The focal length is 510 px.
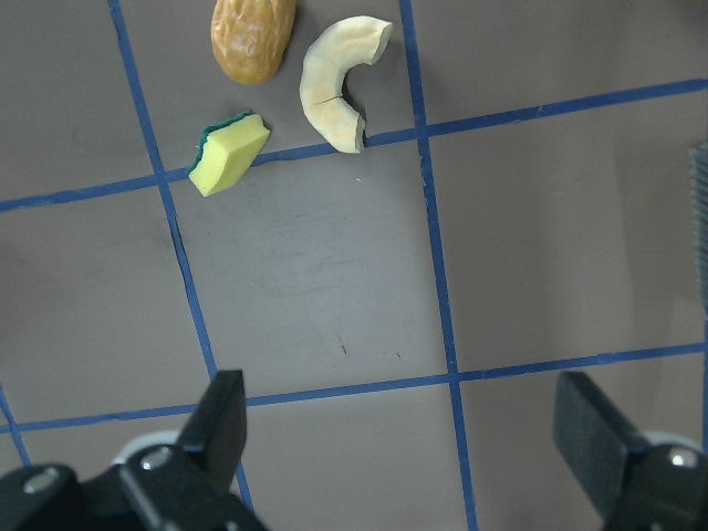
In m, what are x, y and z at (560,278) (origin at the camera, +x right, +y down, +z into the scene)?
(0.180, 0.013, 0.458)

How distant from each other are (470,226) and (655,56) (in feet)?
0.659

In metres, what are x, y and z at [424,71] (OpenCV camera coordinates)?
(0.055, -0.161, 0.428)

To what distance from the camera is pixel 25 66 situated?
451 mm

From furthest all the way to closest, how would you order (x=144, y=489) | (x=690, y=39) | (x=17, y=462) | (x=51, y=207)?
(x=17, y=462) → (x=51, y=207) → (x=690, y=39) → (x=144, y=489)

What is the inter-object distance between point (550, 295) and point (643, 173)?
0.426 ft

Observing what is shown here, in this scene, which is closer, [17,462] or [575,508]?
[575,508]

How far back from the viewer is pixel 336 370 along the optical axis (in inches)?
19.30

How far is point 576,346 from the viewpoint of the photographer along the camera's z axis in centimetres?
47.0

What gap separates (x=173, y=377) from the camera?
50.3cm

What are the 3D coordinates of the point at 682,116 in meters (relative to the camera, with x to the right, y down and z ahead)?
(0.269, -0.123, 0.424)

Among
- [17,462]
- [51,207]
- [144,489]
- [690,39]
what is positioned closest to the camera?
[144,489]

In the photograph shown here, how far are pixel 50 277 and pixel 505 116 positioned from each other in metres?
0.447

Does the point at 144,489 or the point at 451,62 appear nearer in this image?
the point at 144,489

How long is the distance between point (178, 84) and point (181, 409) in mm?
309

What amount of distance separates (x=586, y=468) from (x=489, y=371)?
37.0 centimetres

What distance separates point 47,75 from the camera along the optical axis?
0.450 meters

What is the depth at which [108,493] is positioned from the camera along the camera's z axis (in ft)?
0.321

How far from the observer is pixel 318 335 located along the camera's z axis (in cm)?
48.5

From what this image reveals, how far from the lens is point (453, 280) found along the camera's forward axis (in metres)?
0.465

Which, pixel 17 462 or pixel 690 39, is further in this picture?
pixel 17 462

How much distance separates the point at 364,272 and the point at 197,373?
0.193 m

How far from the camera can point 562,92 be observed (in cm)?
42.6
